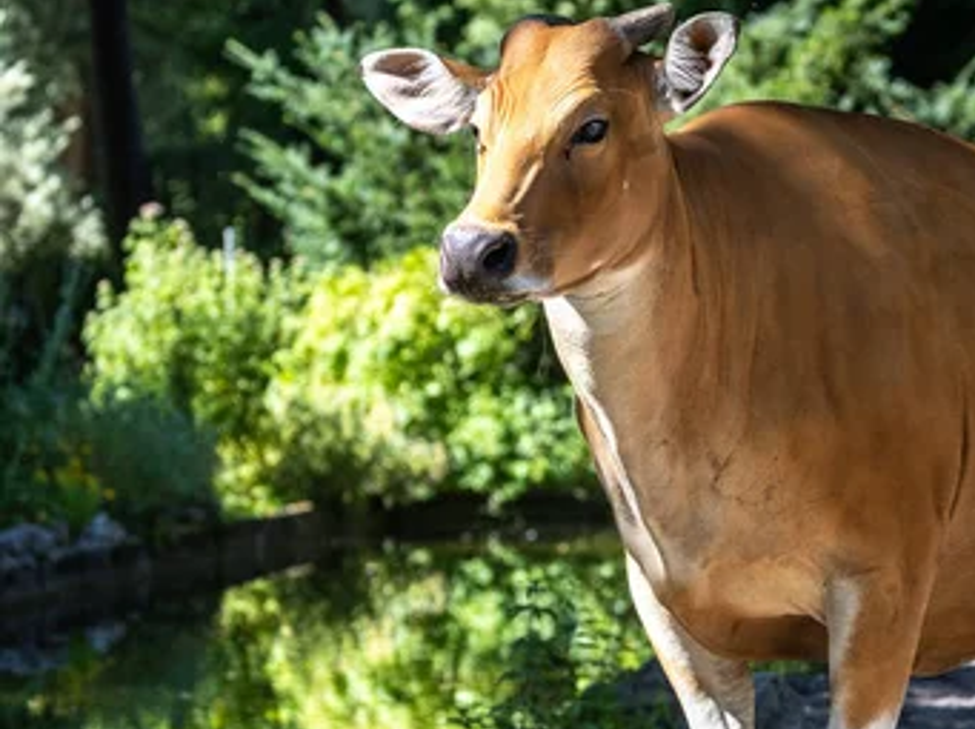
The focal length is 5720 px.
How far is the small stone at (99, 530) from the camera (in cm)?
3642.2
